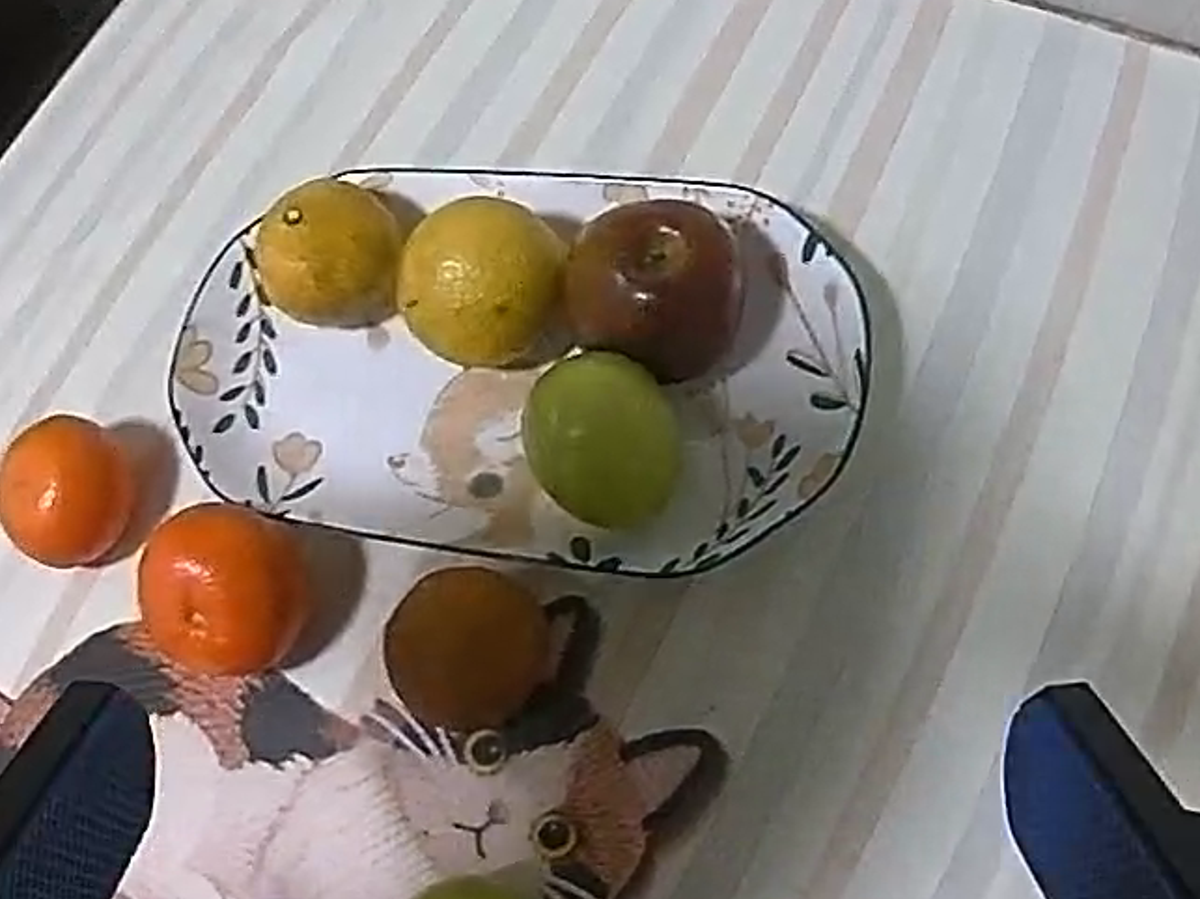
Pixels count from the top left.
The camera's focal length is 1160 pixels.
1. Which of the smaller tangerine @ (69, 478) or the red apple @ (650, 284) would a wiper moving downward from the image's top border reach sooner?
The red apple
2. To pass between the red apple and the smaller tangerine @ (69, 478) without going around either, which side of the smaller tangerine @ (69, 478) should the fingers skim past, right or left?
Right
3. Starting above the red apple, does the gripper need to move left in the image to reach the smaller tangerine @ (69, 478)?
Yes
